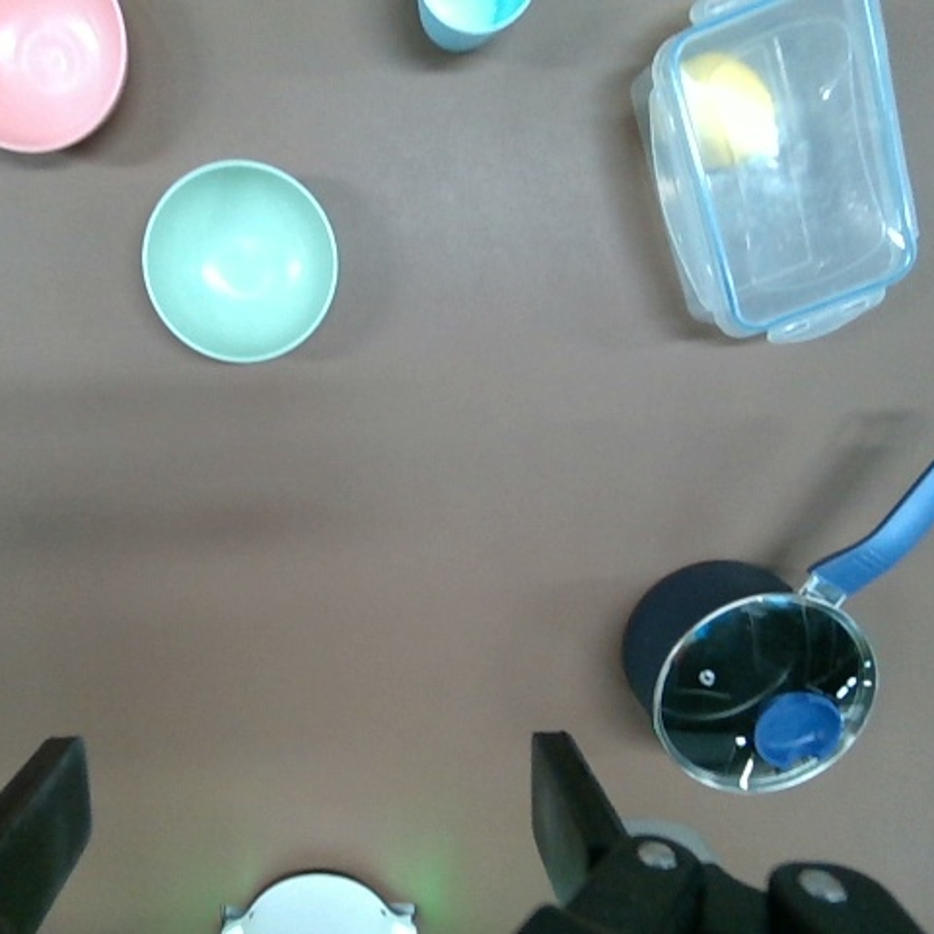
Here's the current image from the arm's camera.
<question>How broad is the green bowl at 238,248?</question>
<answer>13.4cm</answer>
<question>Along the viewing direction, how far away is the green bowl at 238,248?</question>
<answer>56.0cm</answer>
